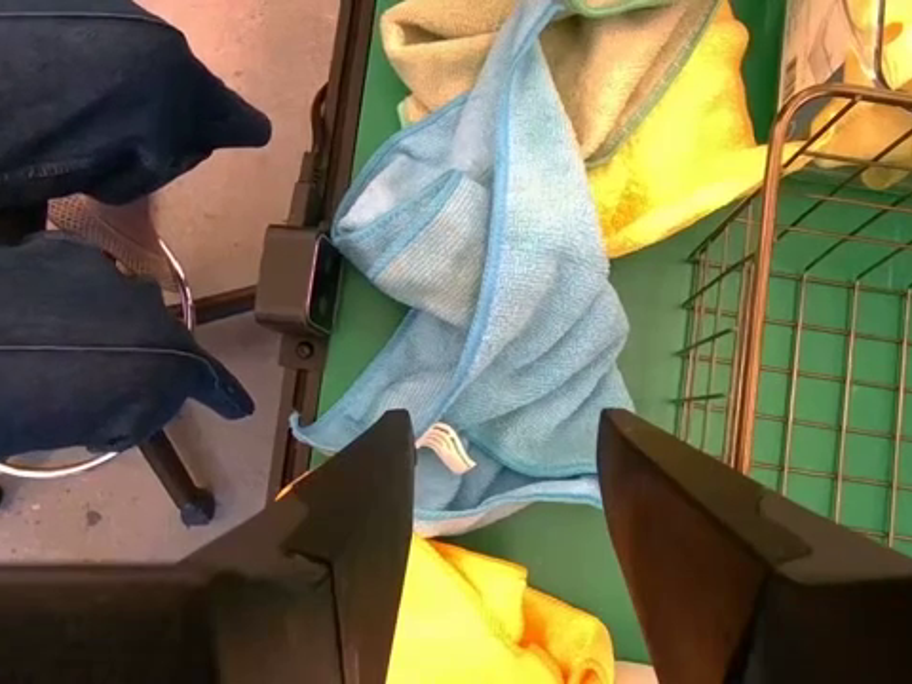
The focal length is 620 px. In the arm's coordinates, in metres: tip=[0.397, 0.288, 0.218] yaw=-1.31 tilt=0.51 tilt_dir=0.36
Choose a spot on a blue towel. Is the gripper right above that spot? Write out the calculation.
Blue towel: at (496, 285)
Going straight down, the gripper lands at: (492, 438)
Error right in the image ≈ 0.001 m
Error up in the image ≈ 0.060 m
Image right, in the arm's axes = (cos(yaw), sin(yaw)) = (cos(-1.31), sin(-1.31)) = (0.258, -0.966)
Image up, in the arm's axes = (-sin(yaw), cos(yaw)) = (0.966, 0.258)
Move = error right * image right + error up * image up = 0.001 * (0.258, -0.966) + 0.060 * (0.966, 0.258) = (0.058, 0.015) m
Goal = tip + move = (0.397, 0.288) + (0.058, 0.015) = (0.455, 0.303) m
Distance to move = sqrt(0.058^2 + 0.015^2) = 0.060 m
Lined up (within 0.02 m)? 0.060 >= 0.02, so no
